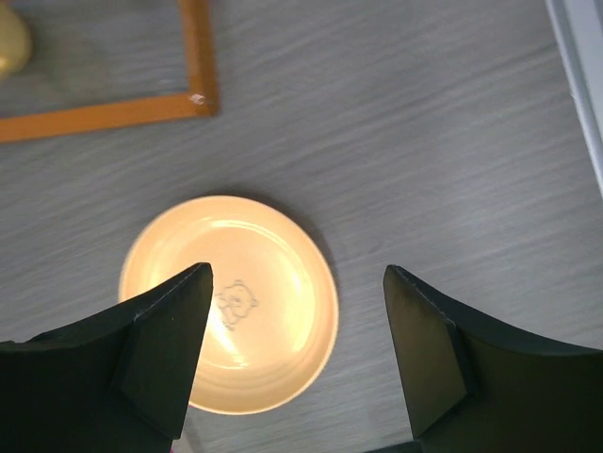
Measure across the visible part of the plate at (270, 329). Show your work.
Actual span: about 19.4 cm
Edge pixels: (173, 208), (299, 392)
Span in the image = sqrt((299 - 173)^2 + (392 - 208)^2) = 223 px
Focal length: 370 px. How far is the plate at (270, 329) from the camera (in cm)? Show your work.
Distance from the camera = focal length * actual span / span in the image = 370 * 19.4 / 223 = 32.2 cm
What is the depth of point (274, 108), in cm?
32.4
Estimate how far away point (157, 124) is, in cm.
33.8
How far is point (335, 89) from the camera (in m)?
0.316
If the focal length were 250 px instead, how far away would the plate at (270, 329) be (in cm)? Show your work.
Distance from the camera = focal length * actual span / span in the image = 250 * 19.4 / 223 = 21.7 cm
